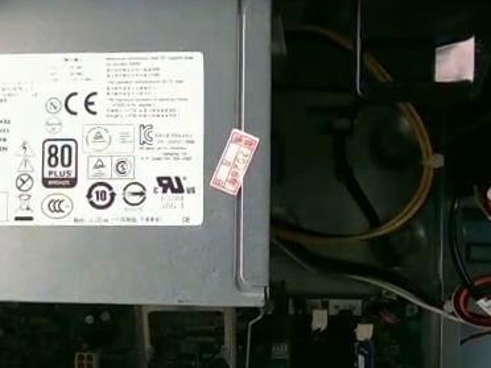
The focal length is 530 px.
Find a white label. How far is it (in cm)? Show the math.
Location: (58, 137)
Endpoints: (48, 54), (48, 224)
Apparent size = 224 - 54 = 170 px
Real size ≈ 4.2 cm
Distance = focal length × real size / apparent size = 530 × 4.2 / 170 = 13.1 cm
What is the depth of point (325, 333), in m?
0.259
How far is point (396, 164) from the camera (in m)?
0.276
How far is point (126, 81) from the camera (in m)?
0.128
